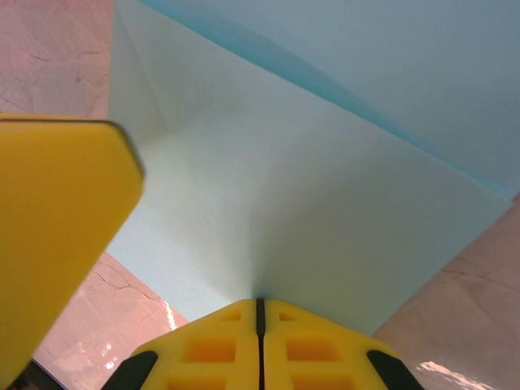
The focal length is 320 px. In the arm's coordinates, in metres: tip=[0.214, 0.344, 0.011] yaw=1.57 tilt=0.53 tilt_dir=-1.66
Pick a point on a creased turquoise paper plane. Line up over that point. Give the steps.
Creased turquoise paper plane: at (280, 195)
Where the gripper would land: (263, 313)
Error right in the image ≈ 0.006 m
Error up in the image ≈ 0.040 m
Image right, in the arm's axes = (cos(yaw), sin(yaw)) = (cos(1.57), sin(1.57)) = (0.001, 1.000)
Image up, in the arm's axes = (-sin(yaw), cos(yaw)) = (-1.000, 0.001)
Move = error right × image right + error up × image up = 0.006 × (0.001, 1.000) + 0.040 × (-1.000, 0.001) = (-0.040, 0.006) m
New position = tip + move = (0.214, 0.344) + (-0.040, 0.006) = (0.174, 0.350) m
Length of the move = √((-0.040)² + 0.006²) = 0.040 m
Lined up to begin with (within 0.02 m)? 0.040 ≥ 0.02, so no
